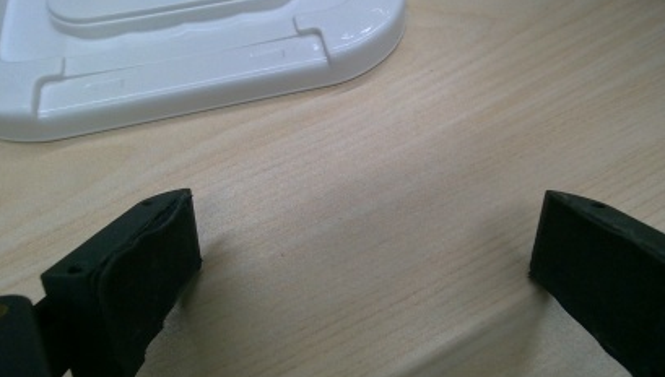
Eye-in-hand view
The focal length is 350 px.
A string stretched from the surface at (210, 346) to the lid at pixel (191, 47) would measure 0.100 meters.
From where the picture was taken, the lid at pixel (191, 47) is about 0.126 meters away.
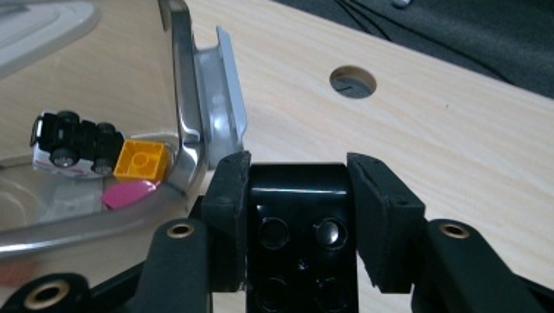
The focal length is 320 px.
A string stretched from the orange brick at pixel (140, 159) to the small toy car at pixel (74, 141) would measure 0.048 meters.
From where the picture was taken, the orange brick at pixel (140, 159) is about 0.252 meters away.
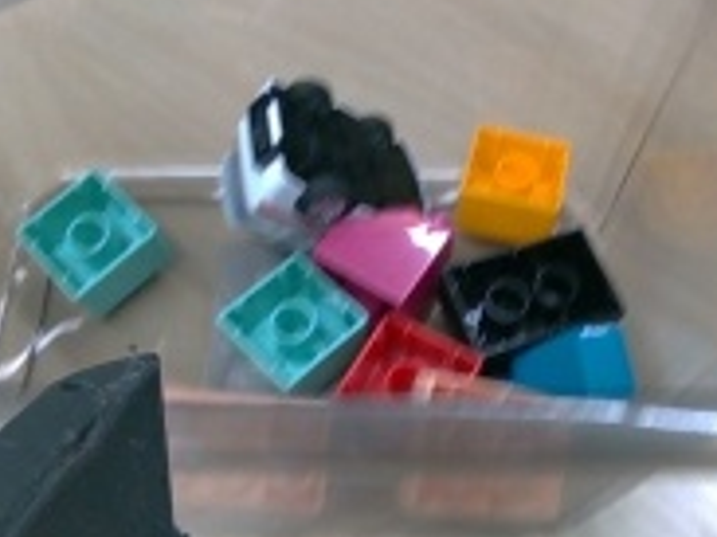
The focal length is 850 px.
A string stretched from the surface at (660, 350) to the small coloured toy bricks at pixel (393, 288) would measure 0.075 meters.
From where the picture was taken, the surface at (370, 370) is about 0.244 meters away.
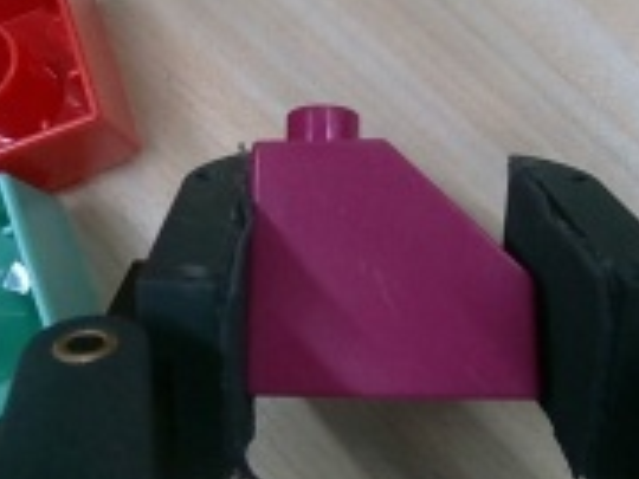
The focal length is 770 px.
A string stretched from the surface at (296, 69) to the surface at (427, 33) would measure 0.022 meters.
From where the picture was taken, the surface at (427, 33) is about 0.123 meters away.
